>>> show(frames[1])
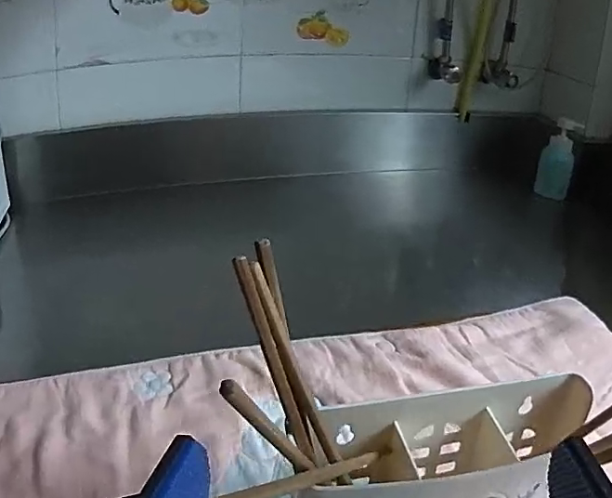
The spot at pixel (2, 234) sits 33.0 inches from the camera.
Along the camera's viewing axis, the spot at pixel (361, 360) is 22.5 inches out.
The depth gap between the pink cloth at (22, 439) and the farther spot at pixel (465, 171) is 28.1 inches.
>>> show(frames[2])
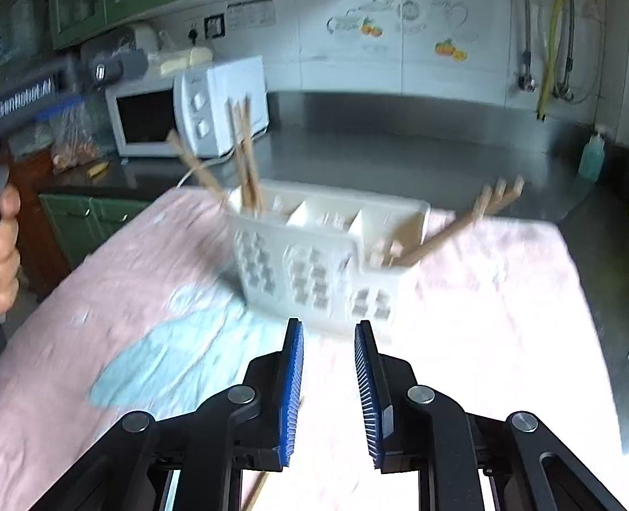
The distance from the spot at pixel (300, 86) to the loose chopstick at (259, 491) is 43.4 inches.
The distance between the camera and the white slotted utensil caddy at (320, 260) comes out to 12.1 inches.
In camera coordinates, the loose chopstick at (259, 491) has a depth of 9.3 inches.
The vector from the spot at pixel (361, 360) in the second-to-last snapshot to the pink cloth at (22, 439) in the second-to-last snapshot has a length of 13.5 inches.
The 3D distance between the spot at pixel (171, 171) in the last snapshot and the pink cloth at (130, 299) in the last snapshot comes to 20.8 inches.
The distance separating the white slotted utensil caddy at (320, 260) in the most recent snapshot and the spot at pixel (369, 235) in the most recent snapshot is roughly 2.6 inches.
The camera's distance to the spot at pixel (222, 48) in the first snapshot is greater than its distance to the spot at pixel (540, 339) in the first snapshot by 14.1 inches.
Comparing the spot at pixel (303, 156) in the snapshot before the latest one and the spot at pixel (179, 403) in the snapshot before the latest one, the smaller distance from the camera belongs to the spot at pixel (179, 403) in the snapshot before the latest one.
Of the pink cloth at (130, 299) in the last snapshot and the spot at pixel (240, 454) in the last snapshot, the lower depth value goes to the spot at pixel (240, 454) in the last snapshot.
